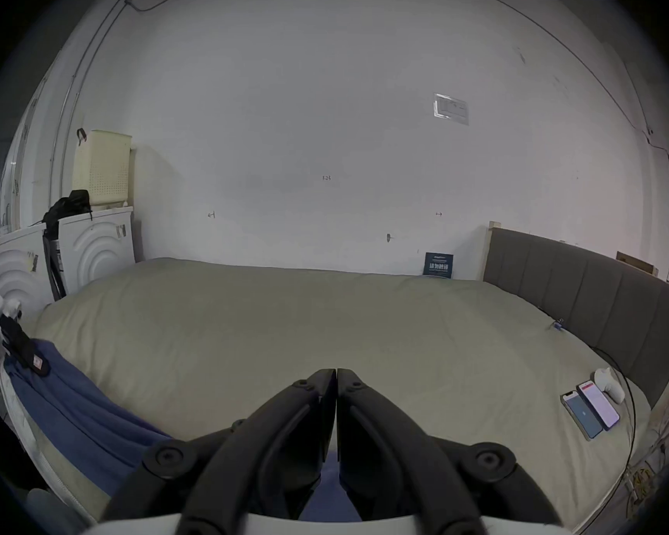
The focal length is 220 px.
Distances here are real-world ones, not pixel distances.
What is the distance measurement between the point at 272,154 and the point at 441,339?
3.578 feet

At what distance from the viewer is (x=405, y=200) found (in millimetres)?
1063

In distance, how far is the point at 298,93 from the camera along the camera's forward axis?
917 mm

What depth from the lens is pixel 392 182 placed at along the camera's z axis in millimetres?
1042

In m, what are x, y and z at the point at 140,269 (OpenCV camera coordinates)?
(-1.030, 0.002, 0.874)

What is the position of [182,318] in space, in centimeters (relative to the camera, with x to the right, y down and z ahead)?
(-42.4, 14.0, 50.8)

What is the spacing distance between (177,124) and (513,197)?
2.101 meters

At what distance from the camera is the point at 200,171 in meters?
1.023

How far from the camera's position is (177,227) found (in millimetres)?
1105

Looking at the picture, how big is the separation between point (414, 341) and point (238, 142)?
47.60 inches

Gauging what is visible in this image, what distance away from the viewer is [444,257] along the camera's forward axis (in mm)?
1132

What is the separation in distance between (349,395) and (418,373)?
387 millimetres

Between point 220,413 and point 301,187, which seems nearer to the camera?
point 220,413

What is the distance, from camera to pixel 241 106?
92.7cm

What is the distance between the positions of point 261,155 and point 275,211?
312 millimetres

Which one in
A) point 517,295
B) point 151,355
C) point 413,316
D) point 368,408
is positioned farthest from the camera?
point 517,295

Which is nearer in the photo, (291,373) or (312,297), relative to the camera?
(291,373)

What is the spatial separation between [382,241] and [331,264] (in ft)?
0.958

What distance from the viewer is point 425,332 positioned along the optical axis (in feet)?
1.763

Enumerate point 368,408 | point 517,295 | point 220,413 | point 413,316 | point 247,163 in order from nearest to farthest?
point 368,408 < point 220,413 < point 413,316 < point 517,295 < point 247,163

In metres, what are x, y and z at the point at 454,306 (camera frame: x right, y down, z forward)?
(0.426, 0.135, 0.696)

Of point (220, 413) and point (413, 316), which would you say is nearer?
point (220, 413)

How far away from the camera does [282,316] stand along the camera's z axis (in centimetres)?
59.3
